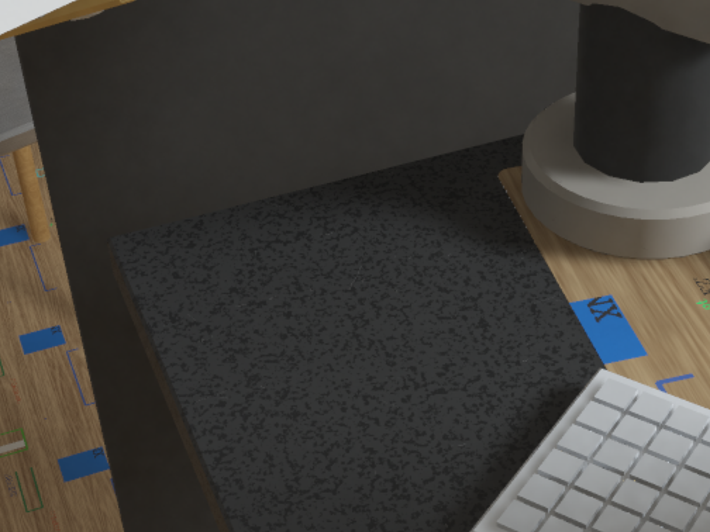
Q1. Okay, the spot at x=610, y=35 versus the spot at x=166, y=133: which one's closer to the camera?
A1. the spot at x=610, y=35

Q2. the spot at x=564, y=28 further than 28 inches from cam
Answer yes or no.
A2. yes

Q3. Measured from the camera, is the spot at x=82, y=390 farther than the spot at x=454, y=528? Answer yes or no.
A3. yes

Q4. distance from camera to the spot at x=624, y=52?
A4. 30.8 inches

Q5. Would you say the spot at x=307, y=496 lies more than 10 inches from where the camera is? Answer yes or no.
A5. yes

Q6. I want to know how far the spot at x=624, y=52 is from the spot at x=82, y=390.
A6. 57.5 inches

